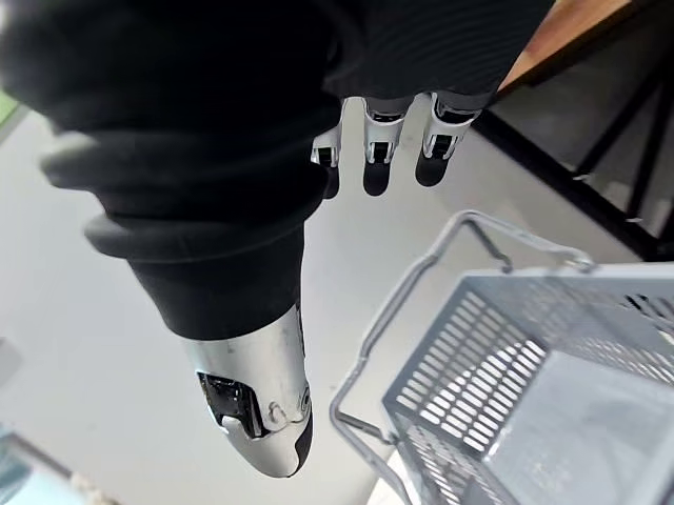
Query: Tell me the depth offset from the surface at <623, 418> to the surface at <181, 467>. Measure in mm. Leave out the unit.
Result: 276
